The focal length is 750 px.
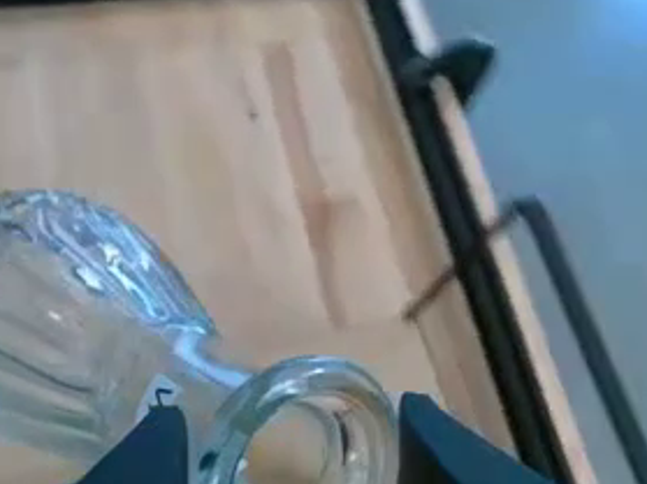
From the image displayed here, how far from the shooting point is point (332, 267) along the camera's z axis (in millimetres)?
508

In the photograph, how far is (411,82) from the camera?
56.9 cm

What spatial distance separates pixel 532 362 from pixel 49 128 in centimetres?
35.5

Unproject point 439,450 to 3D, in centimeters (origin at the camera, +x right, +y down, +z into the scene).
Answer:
(1.3, 2.4, 8.7)

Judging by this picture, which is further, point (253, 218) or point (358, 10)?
point (358, 10)

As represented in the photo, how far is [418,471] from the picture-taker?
88 mm

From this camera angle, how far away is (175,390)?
122mm

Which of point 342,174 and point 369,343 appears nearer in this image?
point 369,343

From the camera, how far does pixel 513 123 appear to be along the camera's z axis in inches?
68.71

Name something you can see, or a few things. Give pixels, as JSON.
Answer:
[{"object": "clear vase", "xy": [63, 332]}]

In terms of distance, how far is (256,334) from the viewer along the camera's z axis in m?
0.473

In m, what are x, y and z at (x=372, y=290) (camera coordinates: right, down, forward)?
(0.030, 0.033, 0.506)

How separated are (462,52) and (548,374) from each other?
0.775 feet

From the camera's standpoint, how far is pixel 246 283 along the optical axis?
19.20 inches

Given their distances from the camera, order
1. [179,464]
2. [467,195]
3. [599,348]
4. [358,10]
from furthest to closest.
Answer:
[358,10] > [467,195] > [599,348] > [179,464]

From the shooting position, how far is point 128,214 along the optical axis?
19.34 inches

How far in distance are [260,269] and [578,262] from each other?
1246 millimetres

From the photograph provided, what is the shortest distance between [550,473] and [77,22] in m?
0.449
